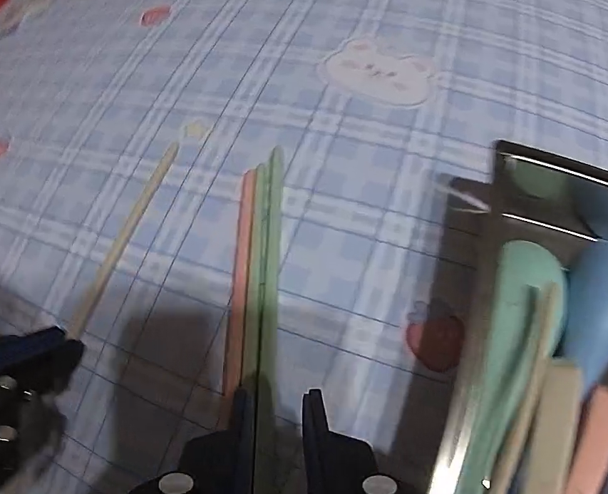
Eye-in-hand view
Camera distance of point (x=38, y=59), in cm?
About 31.5 cm.
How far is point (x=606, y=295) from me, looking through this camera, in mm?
About 147 mm.
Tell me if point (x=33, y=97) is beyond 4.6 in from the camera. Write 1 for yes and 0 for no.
1
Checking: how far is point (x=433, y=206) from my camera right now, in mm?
About 195 mm.
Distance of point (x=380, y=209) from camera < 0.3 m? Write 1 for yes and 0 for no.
1
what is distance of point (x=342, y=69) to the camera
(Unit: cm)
About 24.0 cm.
